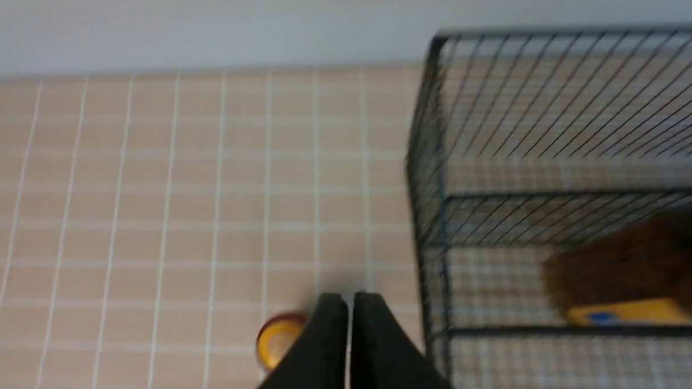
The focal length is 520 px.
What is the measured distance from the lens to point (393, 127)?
1.745ft

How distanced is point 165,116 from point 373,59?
0.732 feet

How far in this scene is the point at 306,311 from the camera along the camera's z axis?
0.467 metres

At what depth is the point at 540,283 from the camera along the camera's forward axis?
0.471 m

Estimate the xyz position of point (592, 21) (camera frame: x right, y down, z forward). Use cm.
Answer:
(22.4, -15.7, 47.9)

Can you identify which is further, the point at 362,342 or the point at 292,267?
the point at 292,267

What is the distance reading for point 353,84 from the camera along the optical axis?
550 millimetres

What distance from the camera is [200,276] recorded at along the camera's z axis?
48.1 cm

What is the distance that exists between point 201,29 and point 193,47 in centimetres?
3.4

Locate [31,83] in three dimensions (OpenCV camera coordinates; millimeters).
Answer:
(-337, -119, 559)

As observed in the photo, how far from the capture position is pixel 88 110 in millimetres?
545

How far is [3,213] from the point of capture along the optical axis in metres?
0.507

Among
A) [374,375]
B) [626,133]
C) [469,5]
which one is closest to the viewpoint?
[374,375]

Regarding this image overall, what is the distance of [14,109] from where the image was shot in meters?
0.548

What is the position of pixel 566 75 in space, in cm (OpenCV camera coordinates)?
(22.8, -12.4, 54.6)

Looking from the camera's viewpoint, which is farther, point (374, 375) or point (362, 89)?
point (362, 89)

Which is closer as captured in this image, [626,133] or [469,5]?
[469,5]

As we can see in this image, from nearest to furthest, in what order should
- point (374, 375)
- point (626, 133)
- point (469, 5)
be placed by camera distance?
1. point (374, 375)
2. point (469, 5)
3. point (626, 133)

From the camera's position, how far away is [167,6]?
45.1 cm

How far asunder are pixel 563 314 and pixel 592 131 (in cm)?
19.5

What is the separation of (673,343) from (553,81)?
10.66 inches

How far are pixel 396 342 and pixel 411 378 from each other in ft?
0.038

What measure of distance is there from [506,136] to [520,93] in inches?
2.05
